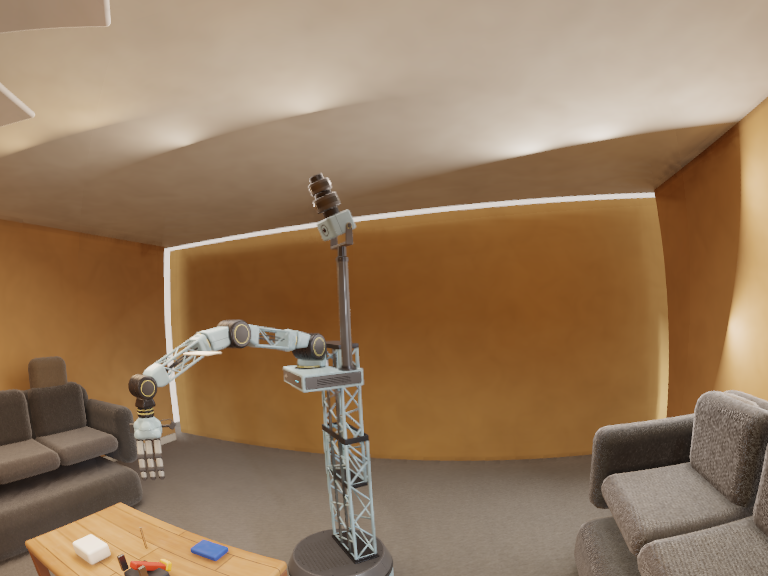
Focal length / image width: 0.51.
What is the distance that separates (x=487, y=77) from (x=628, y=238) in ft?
9.470

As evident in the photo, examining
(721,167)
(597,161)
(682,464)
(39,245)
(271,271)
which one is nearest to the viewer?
(682,464)

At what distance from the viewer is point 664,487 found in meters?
1.440

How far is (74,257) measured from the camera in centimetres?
338.7

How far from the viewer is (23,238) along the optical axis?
107.58 inches

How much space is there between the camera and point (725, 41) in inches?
37.45

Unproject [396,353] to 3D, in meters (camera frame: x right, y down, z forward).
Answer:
(0.134, 0.704, 4.149)

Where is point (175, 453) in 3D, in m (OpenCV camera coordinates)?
(-2.607, 2.070, 4.096)

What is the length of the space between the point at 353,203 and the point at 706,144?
3062 mm

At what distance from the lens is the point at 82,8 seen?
1.857 ft

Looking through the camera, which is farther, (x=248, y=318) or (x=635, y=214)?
(x=248, y=318)

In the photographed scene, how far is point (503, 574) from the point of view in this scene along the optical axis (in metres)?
1.866

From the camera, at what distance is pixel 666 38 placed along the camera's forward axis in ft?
3.489

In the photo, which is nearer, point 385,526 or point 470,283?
point 385,526

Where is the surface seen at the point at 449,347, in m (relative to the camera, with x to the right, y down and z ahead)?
(0.682, 0.620, 3.993)

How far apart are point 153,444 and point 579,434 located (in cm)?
388.3

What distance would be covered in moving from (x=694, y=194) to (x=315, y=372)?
121.29 inches

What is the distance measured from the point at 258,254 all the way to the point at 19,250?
9.500 feet

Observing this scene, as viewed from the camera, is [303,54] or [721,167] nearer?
[303,54]

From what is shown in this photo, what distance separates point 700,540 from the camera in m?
0.940

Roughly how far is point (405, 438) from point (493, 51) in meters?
3.792

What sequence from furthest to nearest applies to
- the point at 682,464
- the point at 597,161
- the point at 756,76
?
1. the point at 597,161
2. the point at 682,464
3. the point at 756,76

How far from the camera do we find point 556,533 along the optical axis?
7.259 ft
